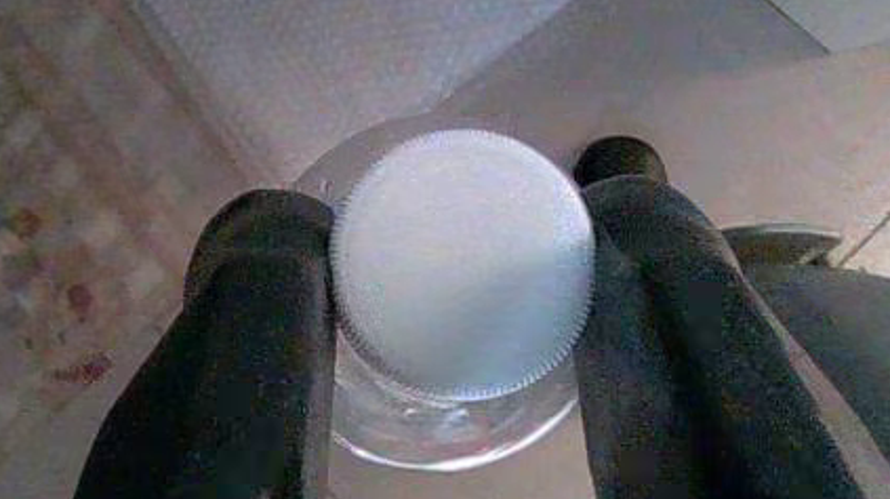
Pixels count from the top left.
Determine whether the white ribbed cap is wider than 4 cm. No
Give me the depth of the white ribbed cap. The depth is 8.7 cm.
